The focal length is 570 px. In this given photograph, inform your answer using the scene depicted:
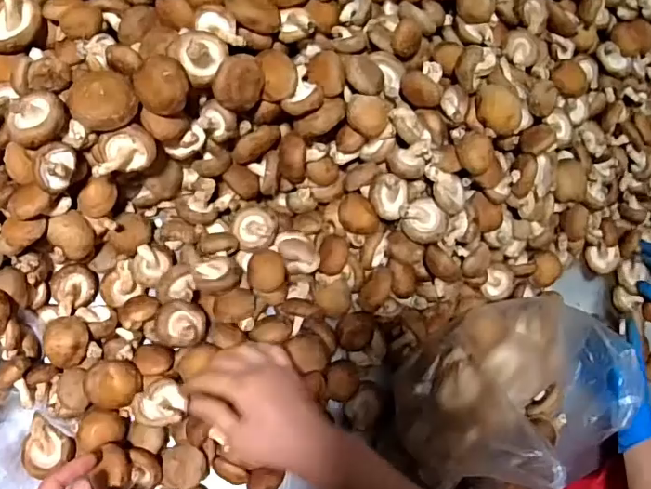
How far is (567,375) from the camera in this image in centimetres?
62.9

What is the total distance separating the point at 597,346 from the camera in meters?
0.588

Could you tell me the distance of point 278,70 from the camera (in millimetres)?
557

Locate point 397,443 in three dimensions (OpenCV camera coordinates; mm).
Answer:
(89, 213, 609)

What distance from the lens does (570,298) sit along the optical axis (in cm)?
82.3

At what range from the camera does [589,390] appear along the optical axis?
0.603 metres

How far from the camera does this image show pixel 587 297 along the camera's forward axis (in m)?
0.835

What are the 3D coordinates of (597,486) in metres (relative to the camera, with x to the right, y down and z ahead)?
(0.426, 0.317, 0.719)

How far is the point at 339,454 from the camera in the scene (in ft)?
1.440

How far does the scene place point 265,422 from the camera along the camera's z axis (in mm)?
455

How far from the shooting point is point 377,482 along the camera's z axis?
1.395 ft
